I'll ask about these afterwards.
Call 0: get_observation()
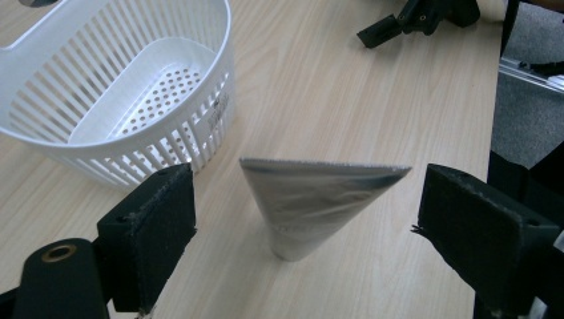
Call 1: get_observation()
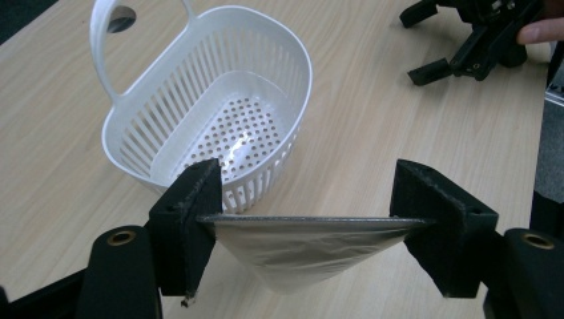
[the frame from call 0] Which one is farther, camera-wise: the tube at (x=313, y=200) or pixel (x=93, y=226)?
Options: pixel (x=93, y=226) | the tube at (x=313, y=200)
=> pixel (x=93, y=226)
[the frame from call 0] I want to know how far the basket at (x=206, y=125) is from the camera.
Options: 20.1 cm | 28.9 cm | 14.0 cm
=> 20.1 cm
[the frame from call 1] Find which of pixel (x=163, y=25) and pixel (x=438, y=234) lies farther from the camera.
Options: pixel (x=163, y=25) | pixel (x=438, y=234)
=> pixel (x=163, y=25)
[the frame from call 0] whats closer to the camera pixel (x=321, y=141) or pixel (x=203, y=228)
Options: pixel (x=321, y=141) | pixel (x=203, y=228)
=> pixel (x=203, y=228)
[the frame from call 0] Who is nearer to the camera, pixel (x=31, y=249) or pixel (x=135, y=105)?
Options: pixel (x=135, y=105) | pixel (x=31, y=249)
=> pixel (x=31, y=249)
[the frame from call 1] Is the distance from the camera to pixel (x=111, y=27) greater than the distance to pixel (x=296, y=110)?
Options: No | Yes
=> Yes
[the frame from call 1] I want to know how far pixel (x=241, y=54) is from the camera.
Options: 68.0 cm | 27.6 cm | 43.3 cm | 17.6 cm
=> 27.6 cm
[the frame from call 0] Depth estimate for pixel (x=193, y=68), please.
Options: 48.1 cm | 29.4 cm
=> 29.4 cm
